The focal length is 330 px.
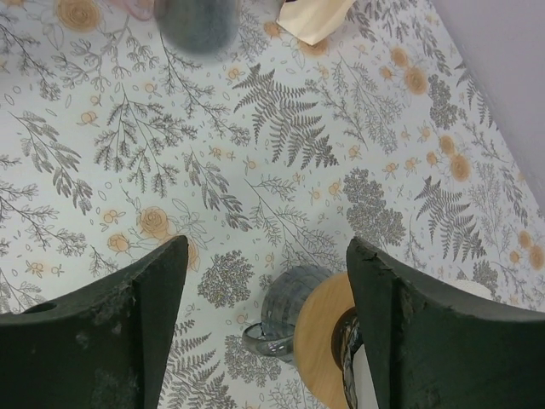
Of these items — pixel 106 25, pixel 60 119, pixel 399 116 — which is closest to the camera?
pixel 60 119

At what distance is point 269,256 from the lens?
14.93 inches

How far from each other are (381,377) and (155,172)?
0.297 meters

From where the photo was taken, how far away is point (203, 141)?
1.196ft

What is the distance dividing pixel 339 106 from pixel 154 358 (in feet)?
1.288

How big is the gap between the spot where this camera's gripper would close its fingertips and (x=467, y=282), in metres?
0.168

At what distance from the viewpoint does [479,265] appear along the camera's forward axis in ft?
1.638

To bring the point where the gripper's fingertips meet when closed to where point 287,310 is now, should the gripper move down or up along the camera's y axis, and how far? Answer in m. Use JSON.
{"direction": "down", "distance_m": 0.082}

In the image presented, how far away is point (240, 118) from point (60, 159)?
188 mm

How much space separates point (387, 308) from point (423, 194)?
1.364 ft

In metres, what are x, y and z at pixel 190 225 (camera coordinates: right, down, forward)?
(-0.085, 0.021, 0.351)

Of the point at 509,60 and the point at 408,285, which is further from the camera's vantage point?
the point at 509,60

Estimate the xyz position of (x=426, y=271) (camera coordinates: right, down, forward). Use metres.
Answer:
(0.215, 0.091, 0.460)

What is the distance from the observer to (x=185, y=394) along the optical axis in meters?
0.333

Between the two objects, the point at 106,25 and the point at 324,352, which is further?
the point at 106,25

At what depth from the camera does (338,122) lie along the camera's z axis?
431 millimetres

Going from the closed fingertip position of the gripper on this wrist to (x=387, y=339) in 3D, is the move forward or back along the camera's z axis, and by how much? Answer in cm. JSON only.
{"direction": "back", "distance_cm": 4.8}

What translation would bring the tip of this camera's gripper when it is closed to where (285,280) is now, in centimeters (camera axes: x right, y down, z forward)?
(1.8, 6.2, 20.5)

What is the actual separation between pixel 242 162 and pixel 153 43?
15.8 centimetres

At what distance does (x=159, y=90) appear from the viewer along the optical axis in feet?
1.156

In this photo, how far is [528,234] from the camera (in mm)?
546

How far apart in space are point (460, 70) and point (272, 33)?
31.9 centimetres

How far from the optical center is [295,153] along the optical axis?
404mm

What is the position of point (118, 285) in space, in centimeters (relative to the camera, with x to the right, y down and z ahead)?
(-4.2, 2.2, 9.2)

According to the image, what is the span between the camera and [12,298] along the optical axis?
0.948 feet

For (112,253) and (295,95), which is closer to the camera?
(112,253)

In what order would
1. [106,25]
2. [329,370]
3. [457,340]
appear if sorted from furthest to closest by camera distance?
[106,25]
[329,370]
[457,340]
